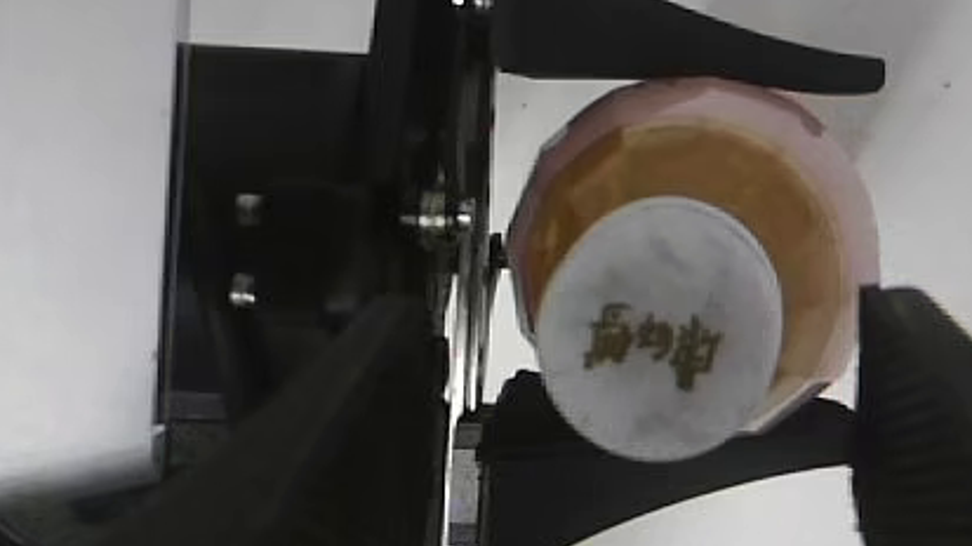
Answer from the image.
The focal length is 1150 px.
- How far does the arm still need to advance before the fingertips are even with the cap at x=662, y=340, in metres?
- 0.011 metres
